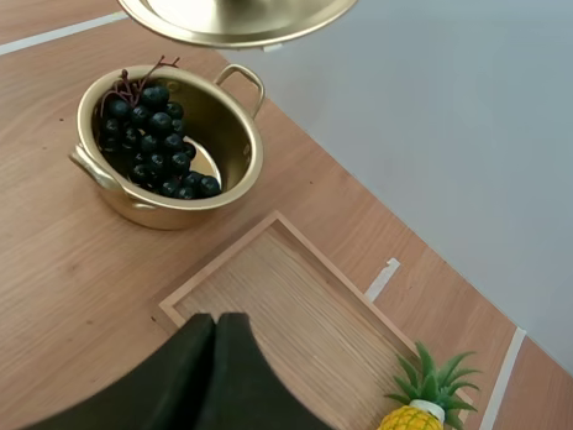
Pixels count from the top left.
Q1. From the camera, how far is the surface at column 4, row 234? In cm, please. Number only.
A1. 37.8

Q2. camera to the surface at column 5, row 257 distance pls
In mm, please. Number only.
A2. 369

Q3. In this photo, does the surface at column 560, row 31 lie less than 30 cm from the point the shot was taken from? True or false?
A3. False

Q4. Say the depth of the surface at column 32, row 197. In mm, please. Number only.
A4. 405

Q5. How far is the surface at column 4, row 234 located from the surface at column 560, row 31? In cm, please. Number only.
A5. 48.4

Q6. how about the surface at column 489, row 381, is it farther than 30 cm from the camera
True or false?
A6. True

